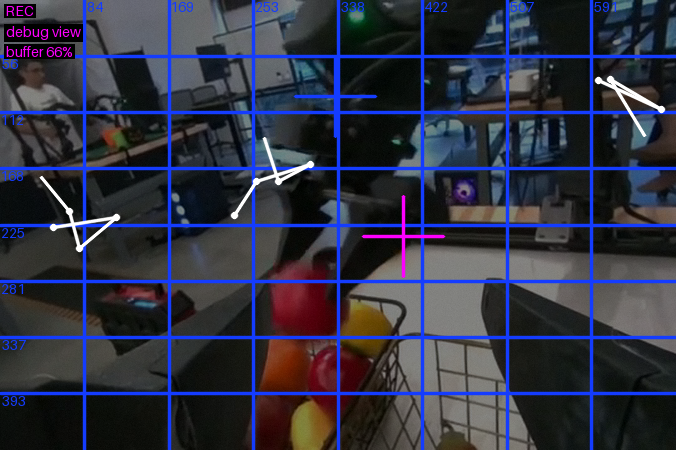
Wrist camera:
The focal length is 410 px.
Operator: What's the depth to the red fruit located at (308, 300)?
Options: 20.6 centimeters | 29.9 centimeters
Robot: 29.9 centimeters
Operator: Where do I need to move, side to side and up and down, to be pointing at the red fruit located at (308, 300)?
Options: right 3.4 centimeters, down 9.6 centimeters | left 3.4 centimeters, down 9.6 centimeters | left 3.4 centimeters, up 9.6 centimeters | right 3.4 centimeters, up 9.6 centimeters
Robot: left 3.4 centimeters, down 9.6 centimeters
